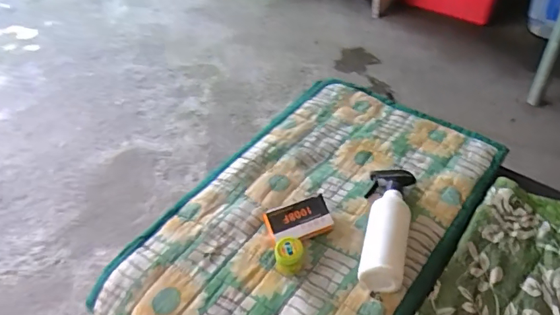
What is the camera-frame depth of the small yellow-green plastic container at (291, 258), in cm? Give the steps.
Opposite edges: (288, 237), (288, 275)
True size parallel to the image plane ≈ 6.0 cm
Size in pixels = 275 − 237 = 38 px
Focal length ≈ 470 px
Depth = focal length × true size ÷ size in pixels = 470 × 6.0 ÷ 38 = 74.2 cm
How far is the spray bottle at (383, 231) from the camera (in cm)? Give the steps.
Opposite edges: (393, 169), (376, 293)
True size parallel to the image plane ≈ 21.3 cm
Size in pixels = √((393 − 376)² + (293 − 169)²) = 125 px
Depth = focal length × true size ÷ size in pixels = 470 × 21.3 ÷ 125 = 80.1 cm
